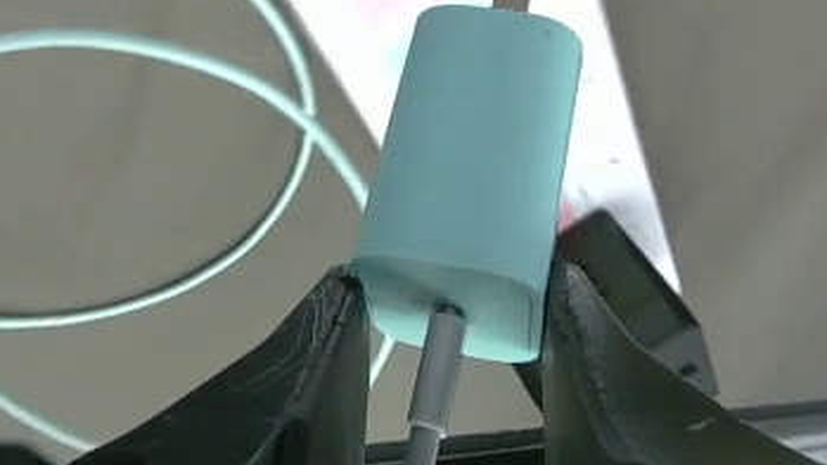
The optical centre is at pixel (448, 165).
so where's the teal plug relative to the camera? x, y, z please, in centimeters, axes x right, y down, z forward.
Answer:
[0.2, 0.8, 12.5]
